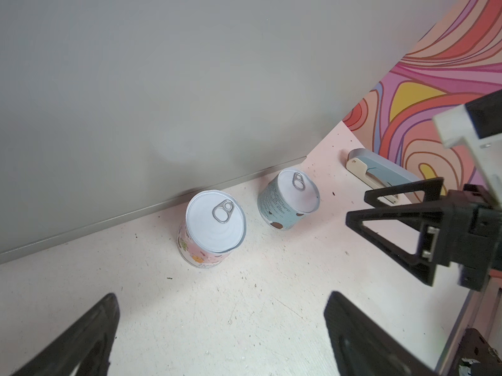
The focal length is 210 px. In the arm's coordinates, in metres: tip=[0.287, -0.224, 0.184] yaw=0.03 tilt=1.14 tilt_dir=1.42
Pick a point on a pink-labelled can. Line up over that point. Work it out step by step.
Pink-labelled can: pixel (214, 229)
Going straight down, the gripper lands at: (161, 335)
Offset right in the image ≈ 0.036 m
Offset up in the image ≈ 0.090 m
Image right, in the arm's axes = (cos(yaw), sin(yaw)) = (cos(0.03), sin(0.03)) = (1.000, 0.030)
Image up, in the arm's axes = (-sin(yaw), cos(yaw)) = (-0.030, 1.000)
Move = offset right × image right + offset up × image up = 0.036 × (1.000, 0.030) + 0.090 × (-0.030, 1.000) = (0.033, 0.091) m
Goal = tip + move = (0.287, -0.224) + (0.033, 0.091) = (0.320, -0.133) m
Distance to move = √(0.033² + 0.091²) = 0.097 m
Already lined up (within 0.02 m)? 0.097 ≥ 0.02, so no
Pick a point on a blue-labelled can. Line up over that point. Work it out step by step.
Blue-labelled can: pixel (288, 202)
Going straight down, the gripper lands at: (161, 335)
Offset right in the image ≈ 0.145 m
Offset up in the image ≈ 0.145 m
Image right, in the arm's axes = (cos(yaw), sin(yaw)) = (cos(0.03), sin(0.03)) = (1.000, 0.030)
Image up, in the arm's axes = (-sin(yaw), cos(yaw)) = (-0.030, 1.000)
Move = offset right × image right + offset up × image up = 0.145 × (1.000, 0.030) + 0.145 × (-0.030, 1.000) = (0.141, 0.149) m
Goal = tip + move = (0.287, -0.224) + (0.141, 0.149) = (0.428, -0.075) m
Distance to move = √(0.141² + 0.149²) = 0.205 m
Already lined up (within 0.02 m)? 0.205 ≥ 0.02, so no
